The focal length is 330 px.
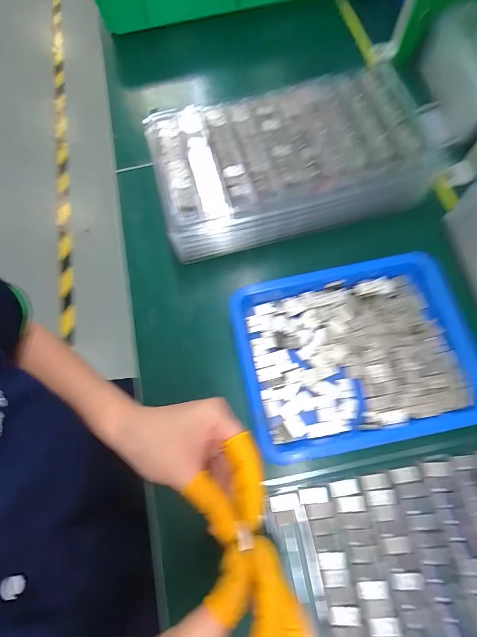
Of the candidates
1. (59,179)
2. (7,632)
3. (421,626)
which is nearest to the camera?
(7,632)

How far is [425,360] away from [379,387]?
5.2 cm

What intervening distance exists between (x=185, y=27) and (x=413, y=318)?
1.923ft

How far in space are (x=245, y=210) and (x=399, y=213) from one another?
197 millimetres

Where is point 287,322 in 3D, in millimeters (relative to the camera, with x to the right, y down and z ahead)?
(52, 4, 343)

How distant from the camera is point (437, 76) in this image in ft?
1.678

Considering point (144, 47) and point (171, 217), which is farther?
point (144, 47)

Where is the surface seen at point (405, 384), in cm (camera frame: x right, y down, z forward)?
(16.0, 6.4, 31.3)

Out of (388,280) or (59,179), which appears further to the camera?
(59,179)

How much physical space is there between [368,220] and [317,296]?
0.399 ft

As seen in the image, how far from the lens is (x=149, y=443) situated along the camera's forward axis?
23.8cm

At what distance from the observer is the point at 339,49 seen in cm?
56.1

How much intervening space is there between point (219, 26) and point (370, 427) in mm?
605

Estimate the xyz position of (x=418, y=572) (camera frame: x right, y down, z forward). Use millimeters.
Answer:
(147, 208, 266)

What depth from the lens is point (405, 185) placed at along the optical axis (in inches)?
13.56

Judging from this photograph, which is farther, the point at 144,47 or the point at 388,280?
the point at 144,47

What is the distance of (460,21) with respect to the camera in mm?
429

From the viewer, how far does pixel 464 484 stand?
0.937 ft

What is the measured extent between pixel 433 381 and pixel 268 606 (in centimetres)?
23.6

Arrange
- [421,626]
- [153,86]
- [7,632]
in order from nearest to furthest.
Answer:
[7,632] < [421,626] < [153,86]

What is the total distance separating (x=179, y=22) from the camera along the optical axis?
0.555 meters

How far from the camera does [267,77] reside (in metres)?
0.545

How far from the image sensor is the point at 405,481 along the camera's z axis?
28.9cm
